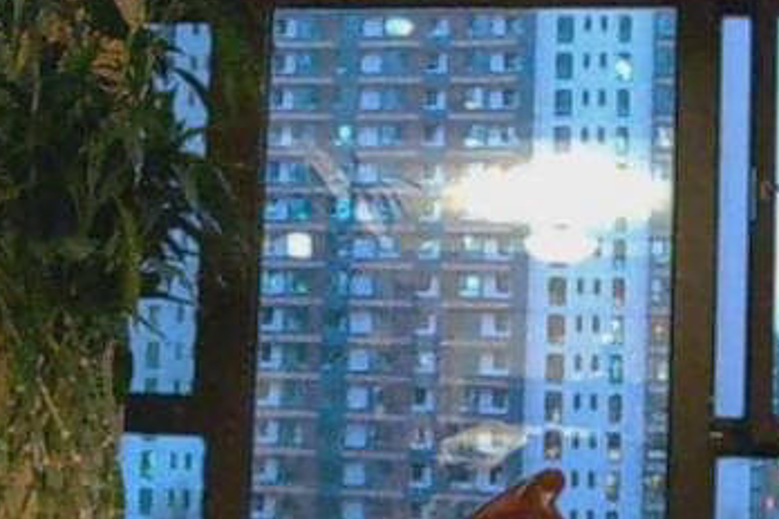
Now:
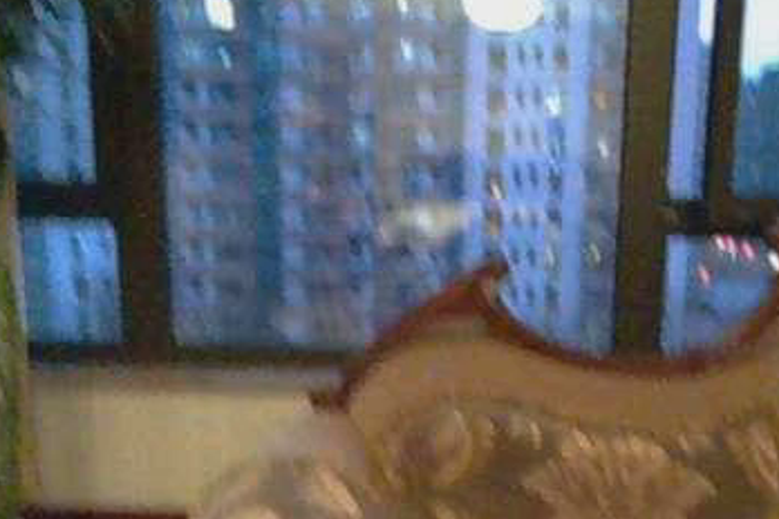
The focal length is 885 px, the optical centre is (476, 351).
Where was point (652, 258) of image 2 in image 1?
[703, 478]
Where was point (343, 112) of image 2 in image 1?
[410, 339]
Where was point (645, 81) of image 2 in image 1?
[689, 311]
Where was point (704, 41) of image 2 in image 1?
[740, 276]
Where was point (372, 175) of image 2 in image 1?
[436, 398]
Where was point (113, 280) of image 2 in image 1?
[195, 491]
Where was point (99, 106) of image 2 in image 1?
[203, 329]
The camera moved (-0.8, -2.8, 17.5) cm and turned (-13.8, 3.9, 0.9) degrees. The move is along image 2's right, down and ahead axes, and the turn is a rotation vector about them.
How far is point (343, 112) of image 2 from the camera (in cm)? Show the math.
In image 1: (410, 339)
Lens distortion: small
Without the rotation = (410, 339) rotated by (13.8, -3.9, -0.9) degrees = (344, 121)
Shift in y = 121 - 112 = 9 px, too small to triangulate
Depth: about 228.4 cm
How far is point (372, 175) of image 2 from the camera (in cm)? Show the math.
In image 1: (436, 398)
Lens distortion: small
Without the rotation = (436, 398) rotated by (13.8, -3.9, -0.9) degrees = (373, 184)
Shift in y = 184 - 175 = 9 px, too small to triangulate
Depth: about 232.1 cm
